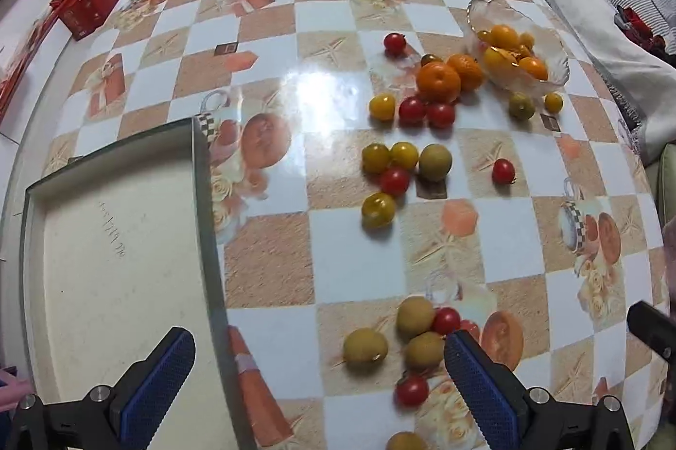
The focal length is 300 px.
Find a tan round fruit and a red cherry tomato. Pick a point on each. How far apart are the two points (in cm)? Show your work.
Tan round fruit: pixel (416, 312), depth: about 17.7 cm
Red cherry tomato: pixel (394, 180), depth: about 19.9 cm
Offset across the image: about 8.7 cm
Depth offset = 19.9 - 17.7 = 2.2 cm
Distance = sqrt(offset across the image^2 + depth offset^2) = sqrt(8.7^2 + 2.2^2) = 9.0 cm
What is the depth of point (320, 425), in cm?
18.3
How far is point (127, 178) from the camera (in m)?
0.221
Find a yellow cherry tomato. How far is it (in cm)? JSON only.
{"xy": [402, 152], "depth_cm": 20.1}
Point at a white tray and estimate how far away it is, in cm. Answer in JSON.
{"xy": [119, 255], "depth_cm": 20.7}
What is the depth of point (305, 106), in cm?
23.3
